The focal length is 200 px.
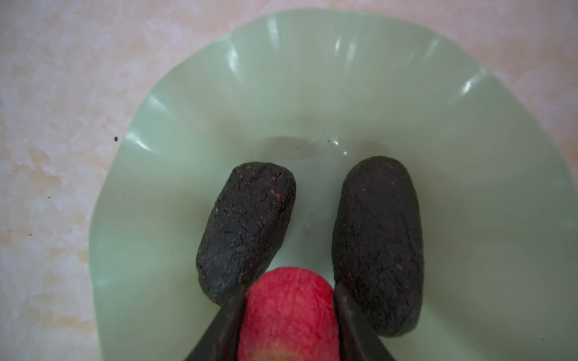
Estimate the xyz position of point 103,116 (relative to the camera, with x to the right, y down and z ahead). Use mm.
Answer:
(-169, -55, 186)

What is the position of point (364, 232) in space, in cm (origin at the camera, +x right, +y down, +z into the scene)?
(4.1, 2.6, 10.7)

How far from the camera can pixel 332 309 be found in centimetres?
8.2

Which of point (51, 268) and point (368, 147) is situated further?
point (51, 268)

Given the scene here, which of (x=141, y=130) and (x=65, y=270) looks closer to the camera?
(x=141, y=130)

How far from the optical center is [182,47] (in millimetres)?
186

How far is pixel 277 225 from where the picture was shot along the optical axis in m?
0.117

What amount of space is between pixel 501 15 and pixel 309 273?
0.237 metres

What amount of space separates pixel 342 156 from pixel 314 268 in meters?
0.079

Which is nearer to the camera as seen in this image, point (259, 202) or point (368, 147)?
point (259, 202)

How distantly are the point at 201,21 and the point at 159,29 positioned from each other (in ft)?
0.139

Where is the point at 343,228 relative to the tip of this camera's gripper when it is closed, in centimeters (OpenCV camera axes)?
(3.3, -2.5, 2.1)

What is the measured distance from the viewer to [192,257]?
12.7 cm

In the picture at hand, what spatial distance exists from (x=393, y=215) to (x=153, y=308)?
0.137 metres

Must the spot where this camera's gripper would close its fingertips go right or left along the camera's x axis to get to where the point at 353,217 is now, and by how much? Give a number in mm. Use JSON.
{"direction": "right", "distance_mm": 38}

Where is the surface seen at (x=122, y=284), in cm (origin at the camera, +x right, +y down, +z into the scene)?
(-8.7, 5.2, 10.7)

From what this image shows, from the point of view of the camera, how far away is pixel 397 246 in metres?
0.101

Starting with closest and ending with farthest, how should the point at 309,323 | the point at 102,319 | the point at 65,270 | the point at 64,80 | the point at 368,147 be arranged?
the point at 309,323 < the point at 102,319 < the point at 368,147 < the point at 65,270 < the point at 64,80

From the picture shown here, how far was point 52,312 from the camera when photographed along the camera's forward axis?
169mm

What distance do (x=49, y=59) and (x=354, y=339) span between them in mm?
333

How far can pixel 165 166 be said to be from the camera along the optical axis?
11.9 centimetres

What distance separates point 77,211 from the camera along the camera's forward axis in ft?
0.582

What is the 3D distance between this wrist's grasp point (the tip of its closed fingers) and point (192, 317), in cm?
6.4

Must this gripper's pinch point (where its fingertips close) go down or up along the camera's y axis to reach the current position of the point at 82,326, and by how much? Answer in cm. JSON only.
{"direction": "down", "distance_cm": 6.1}

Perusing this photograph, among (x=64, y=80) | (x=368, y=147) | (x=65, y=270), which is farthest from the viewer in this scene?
(x=64, y=80)

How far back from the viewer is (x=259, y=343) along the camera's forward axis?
7.0 cm

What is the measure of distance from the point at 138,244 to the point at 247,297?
0.071 metres
